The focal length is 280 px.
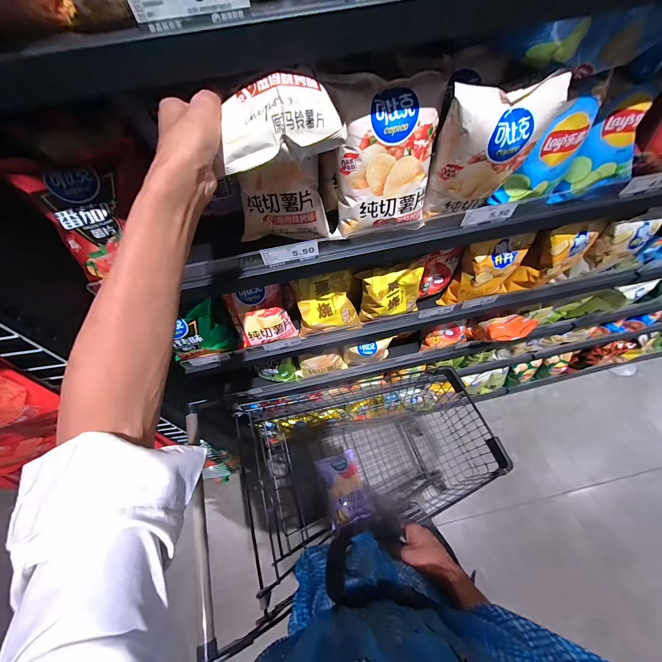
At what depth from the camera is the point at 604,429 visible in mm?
1388

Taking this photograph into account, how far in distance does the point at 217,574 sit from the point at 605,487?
68.10 inches

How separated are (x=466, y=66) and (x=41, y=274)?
628 mm

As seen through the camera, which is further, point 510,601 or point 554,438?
point 554,438

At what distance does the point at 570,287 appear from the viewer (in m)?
0.801

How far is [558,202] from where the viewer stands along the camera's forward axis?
0.497m

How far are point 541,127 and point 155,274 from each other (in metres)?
0.471

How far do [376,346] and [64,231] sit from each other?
0.660m

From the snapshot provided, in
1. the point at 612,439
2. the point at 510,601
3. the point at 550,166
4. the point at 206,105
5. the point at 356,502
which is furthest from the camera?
the point at 612,439

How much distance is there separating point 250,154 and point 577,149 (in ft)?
1.573

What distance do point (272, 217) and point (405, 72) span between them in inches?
9.78

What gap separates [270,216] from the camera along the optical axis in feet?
1.430

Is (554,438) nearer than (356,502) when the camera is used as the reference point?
No

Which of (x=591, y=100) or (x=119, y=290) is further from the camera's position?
(x=591, y=100)

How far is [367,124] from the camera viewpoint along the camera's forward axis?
32.4 centimetres

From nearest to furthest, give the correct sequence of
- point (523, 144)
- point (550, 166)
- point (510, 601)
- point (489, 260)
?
point (523, 144)
point (550, 166)
point (489, 260)
point (510, 601)

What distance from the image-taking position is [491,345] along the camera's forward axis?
0.953 m

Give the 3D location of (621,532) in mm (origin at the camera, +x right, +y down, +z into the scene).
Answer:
(1198, 829, 1151)

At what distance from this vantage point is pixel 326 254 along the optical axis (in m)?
0.476

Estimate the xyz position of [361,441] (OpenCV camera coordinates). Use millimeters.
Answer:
(131, 481, 1219)

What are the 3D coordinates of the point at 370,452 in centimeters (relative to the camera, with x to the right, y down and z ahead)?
(17.2, 52.4, 120.7)

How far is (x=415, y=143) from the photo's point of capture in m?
0.348

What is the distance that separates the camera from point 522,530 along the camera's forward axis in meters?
1.221
